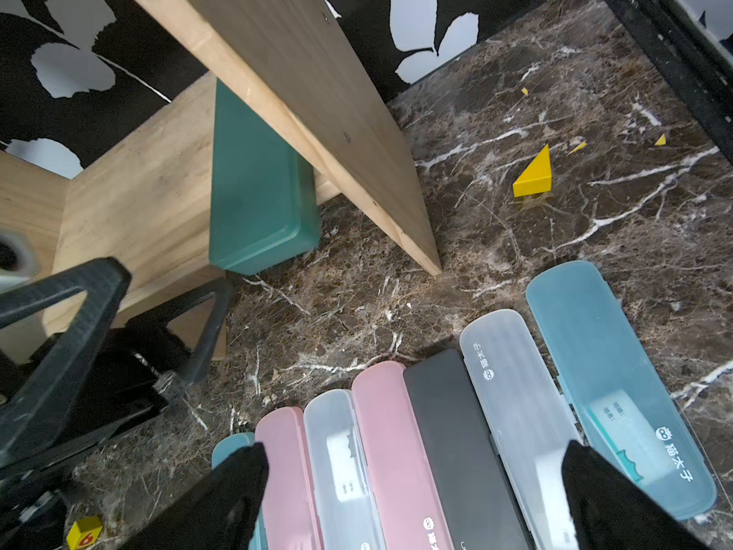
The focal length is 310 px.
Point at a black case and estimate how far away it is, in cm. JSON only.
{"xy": [480, 507], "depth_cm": 30.1}
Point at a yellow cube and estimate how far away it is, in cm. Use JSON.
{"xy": [86, 530], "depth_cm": 50.7}
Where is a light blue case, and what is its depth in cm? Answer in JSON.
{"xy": [636, 430], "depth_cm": 26.8}
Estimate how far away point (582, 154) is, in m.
0.36
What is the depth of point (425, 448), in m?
0.33
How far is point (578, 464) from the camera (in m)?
0.09
